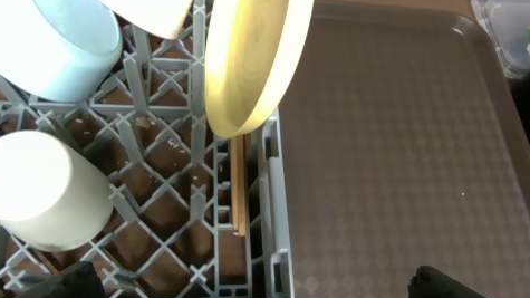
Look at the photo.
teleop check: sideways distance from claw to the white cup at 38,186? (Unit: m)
left by 0.132 m
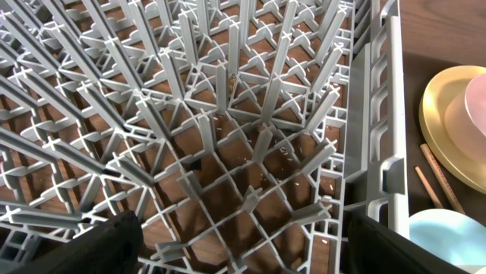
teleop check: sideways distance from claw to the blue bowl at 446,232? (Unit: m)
right by 0.191 m
